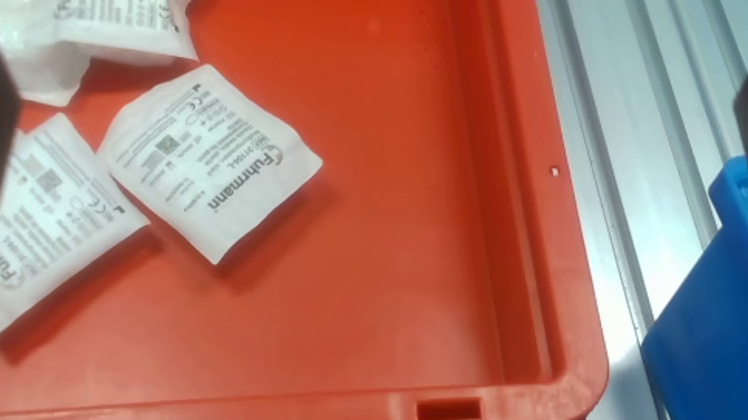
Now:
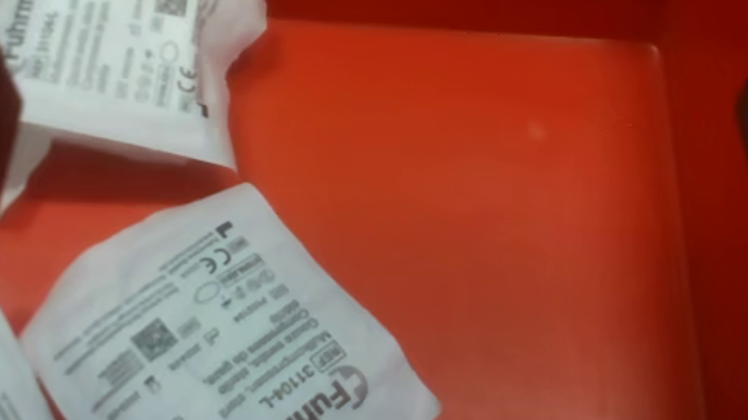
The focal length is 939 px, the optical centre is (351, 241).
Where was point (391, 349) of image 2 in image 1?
[293, 135]
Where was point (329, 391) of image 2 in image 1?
[262, 157]
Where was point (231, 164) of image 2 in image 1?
[195, 57]
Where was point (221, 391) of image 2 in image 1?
[206, 164]
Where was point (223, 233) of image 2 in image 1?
[196, 90]
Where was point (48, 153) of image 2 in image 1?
[89, 66]
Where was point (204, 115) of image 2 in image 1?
[176, 30]
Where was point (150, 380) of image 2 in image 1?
[169, 163]
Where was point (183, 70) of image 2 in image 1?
[161, 6]
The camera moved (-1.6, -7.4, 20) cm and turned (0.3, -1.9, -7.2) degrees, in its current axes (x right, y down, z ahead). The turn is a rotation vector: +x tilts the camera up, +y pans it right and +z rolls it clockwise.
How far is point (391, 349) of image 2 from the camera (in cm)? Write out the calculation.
Same point in image 1: (293, 135)
Lens distortion: small
Without the rotation = (293, 135) rotated by (-0.3, 1.9, 7.2) degrees = (338, 136)
Parallax in y = 136 - 349 = -213 px
Pixels from centre = 136 - 241 = -105 px
Depth = (focal length * move down - pixels from centre * move ahead) / parallax = (939 * (-7.4) - (-105) * 20) / (-213) = (-6948.6 - (-2100)) / (-213) = -4848.6 / (-213) = 22.8 cm
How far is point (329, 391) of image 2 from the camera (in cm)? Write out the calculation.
Same point in image 1: (262, 157)
Lens distortion: small
Without the rotation = (262, 157) rotated by (-0.3, 1.9, 7.2) degrees = (304, 154)
Parallax in y = 154 - 391 = -237 px
Pixels from centre = 154 - 241 = -87 px
Depth = (focal length * move down - pixels from centre * move ahead) / parallax = (939 * (-7.4) - (-87) * 20) / (-237) = (-6948.6 - (-1740)) / (-237) = -5208.6 / (-237) = 22.0 cm
